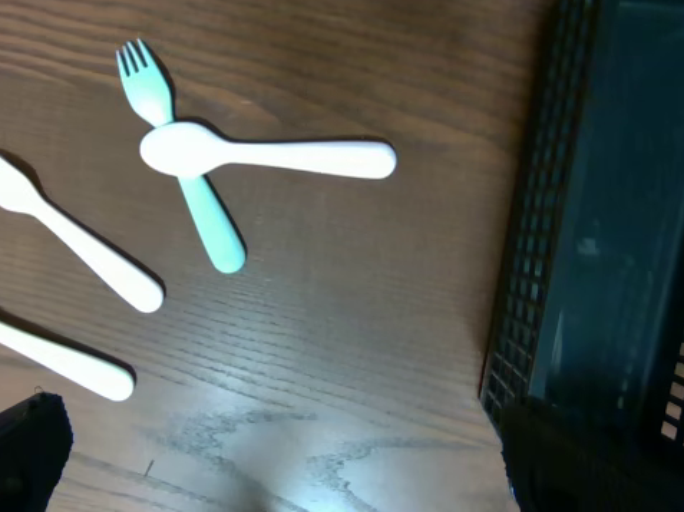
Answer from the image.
Which way does the white fork at column 9, row 188 travel if it's shoved inward, toward the photo's middle, left or right?
(1) right (2) left
Answer:
1
A vertical line sweeps across the photo from right to left. Which does it reach last, the white fork at column 9, row 188 or the teal fork at column 146, row 88?
(1) the teal fork (2) the white fork
Answer:
2
Would cropping away the right half of this picture keep the teal fork at column 146, row 88 in view?
(1) yes (2) no
Answer:
1
